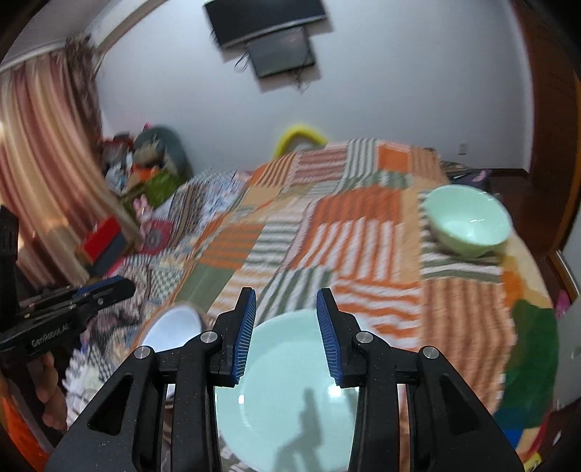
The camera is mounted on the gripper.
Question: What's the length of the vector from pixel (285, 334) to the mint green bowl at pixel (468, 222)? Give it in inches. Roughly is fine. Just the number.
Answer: 13

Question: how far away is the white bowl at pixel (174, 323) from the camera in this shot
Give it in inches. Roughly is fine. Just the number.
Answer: 11

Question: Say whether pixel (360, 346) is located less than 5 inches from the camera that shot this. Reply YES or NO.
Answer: YES

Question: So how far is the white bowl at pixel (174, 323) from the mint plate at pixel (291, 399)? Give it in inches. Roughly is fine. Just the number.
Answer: 8

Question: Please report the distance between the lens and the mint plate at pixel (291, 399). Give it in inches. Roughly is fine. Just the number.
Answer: 7

